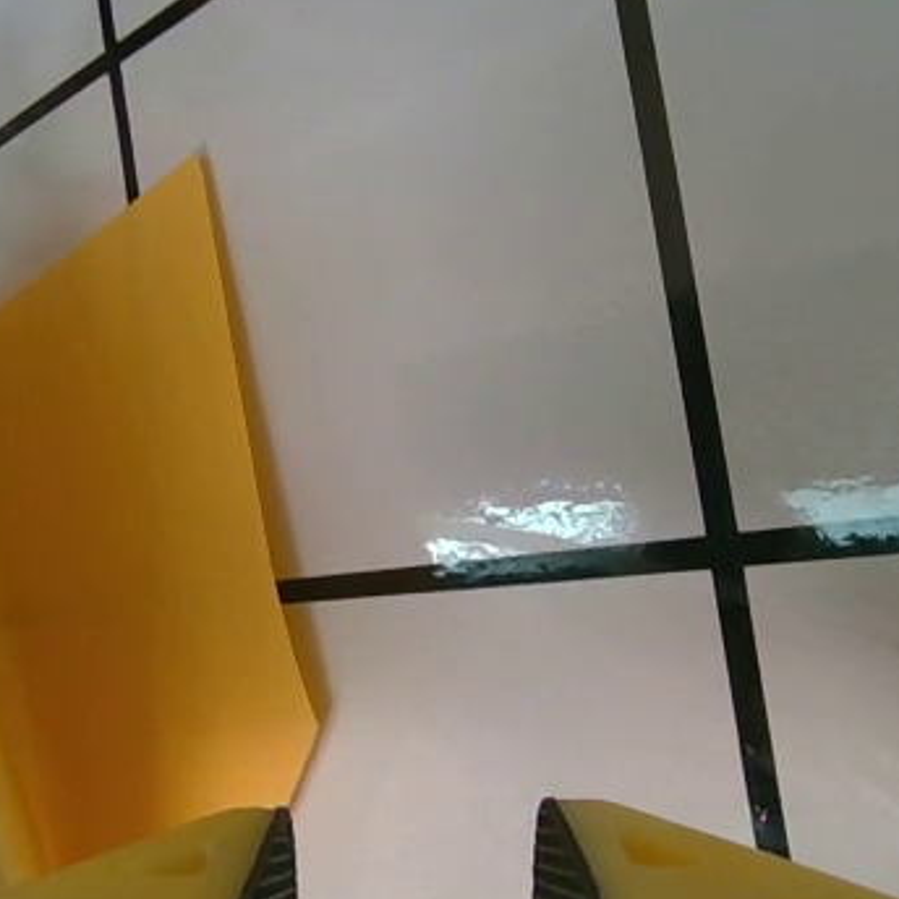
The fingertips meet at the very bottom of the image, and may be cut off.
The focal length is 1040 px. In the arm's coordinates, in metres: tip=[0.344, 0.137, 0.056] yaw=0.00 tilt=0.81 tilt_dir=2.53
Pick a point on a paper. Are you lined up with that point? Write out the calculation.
Paper: at (82, 547)
Spot straight below the gripper: (658, 740)
Error right in the picture ≈ -0.124 m
Error up in the picture ≈ 0.018 m
Picture right, in the arm's axes = (cos(yaw), sin(yaw)) = (cos(0.00), sin(0.00)) = (1.000, 0.000)
Picture up, in the arm's axes = (-sin(yaw), cos(yaw)) = (0.000, 1.000)
Move = error right * picture right + error up * picture up = -0.124 * (1.000, 0.000) + 0.018 * (0.000, 1.000) = (-0.124, 0.018) m
New position = tip + move = (0.344, 0.137) + (-0.124, 0.018) = (0.220, 0.155) m
Distance to move = sqrt((-0.124)^2 + 0.018^2) = 0.125 m
Lined up (within 0.02 m)? 0.125 >= 0.02, so no
